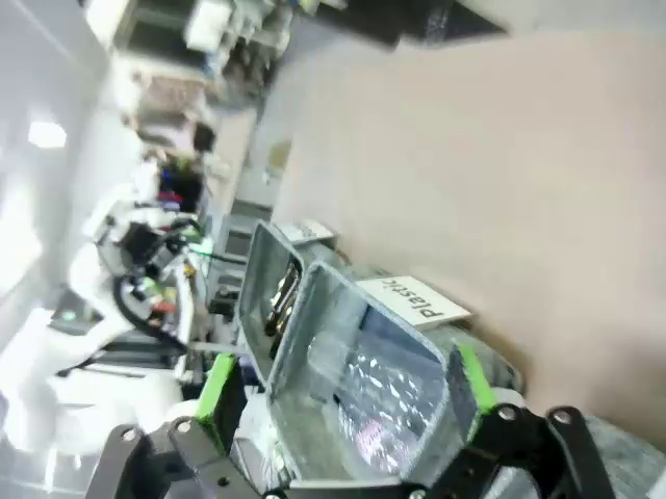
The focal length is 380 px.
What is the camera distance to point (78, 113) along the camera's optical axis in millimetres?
3762

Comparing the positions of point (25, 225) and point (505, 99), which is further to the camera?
point (25, 225)

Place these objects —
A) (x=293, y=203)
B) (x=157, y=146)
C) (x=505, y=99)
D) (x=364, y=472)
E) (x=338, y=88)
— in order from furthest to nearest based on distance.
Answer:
(x=157, y=146), (x=293, y=203), (x=338, y=88), (x=364, y=472), (x=505, y=99)

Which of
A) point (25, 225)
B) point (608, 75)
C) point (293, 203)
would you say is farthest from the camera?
point (25, 225)

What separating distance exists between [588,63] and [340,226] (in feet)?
1.43

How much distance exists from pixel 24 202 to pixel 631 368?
421.3cm

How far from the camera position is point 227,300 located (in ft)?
7.45

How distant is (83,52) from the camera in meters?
3.23

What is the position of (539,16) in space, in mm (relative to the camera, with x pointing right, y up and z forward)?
(914, 1072, 1246)

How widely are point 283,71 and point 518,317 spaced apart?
15.274 ft

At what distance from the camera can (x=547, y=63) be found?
0.30 m

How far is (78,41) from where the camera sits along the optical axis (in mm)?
2944

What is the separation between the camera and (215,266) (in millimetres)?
2140

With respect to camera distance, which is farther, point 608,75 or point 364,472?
point 364,472

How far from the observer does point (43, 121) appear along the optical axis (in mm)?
2786

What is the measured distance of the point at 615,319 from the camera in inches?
8.83

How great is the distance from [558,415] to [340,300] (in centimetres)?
43.1

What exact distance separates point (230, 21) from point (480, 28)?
4.09m

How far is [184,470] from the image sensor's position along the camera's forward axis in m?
0.09

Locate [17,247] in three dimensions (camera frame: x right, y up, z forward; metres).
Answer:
(-3.130, 0.096, 2.786)

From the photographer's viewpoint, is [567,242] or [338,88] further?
[338,88]

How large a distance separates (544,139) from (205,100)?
15.820ft

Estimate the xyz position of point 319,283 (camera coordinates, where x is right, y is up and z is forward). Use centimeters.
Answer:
(-1.8, -3.4, 50.3)
